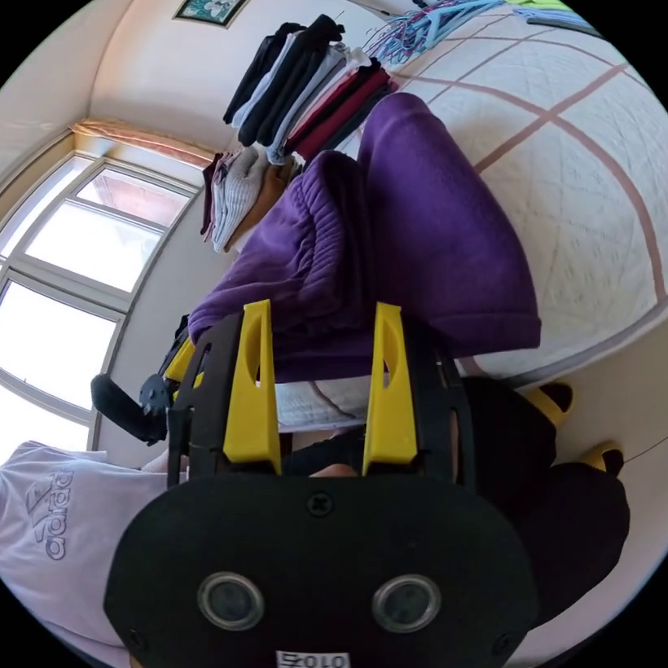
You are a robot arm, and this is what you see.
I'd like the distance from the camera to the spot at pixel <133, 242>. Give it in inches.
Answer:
Roughly 47.2 in.
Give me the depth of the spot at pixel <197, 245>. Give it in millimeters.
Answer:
Roughly 1334 mm.
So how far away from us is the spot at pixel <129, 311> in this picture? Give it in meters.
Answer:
Roughly 0.962 m.
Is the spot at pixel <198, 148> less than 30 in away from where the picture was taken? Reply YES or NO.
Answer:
NO.
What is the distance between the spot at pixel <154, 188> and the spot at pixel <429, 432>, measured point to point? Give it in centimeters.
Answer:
Roughly 252.8 cm.
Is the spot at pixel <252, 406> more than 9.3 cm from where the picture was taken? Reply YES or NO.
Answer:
NO.
